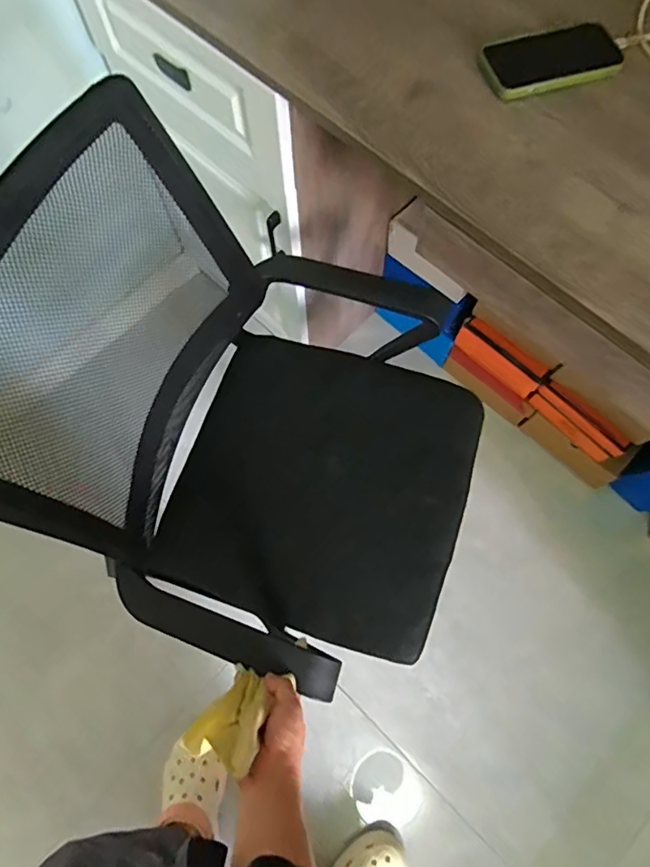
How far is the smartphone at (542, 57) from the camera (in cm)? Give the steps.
Edge pixels: (483, 76), (618, 46)
True span across the line of sight: about 15.3 cm
Apparent span = sqrt((618 - 483)^2 + (76 - 46)^2) = 138 px
Focal length: about 530 px
Distance from the camera = focal length * true span / apparent span = 530 * 15.3 / 138 = 58.8 cm
